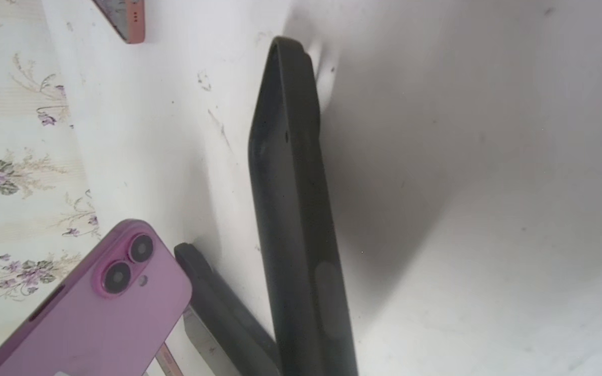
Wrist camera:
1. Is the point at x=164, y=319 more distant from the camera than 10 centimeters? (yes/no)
Yes
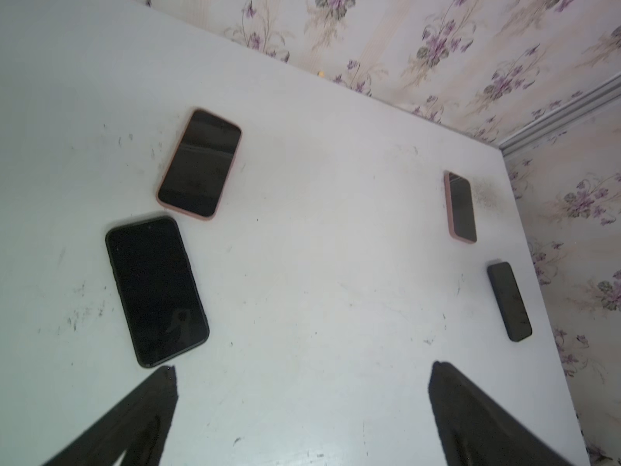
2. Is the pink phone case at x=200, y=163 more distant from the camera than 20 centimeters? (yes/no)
Yes
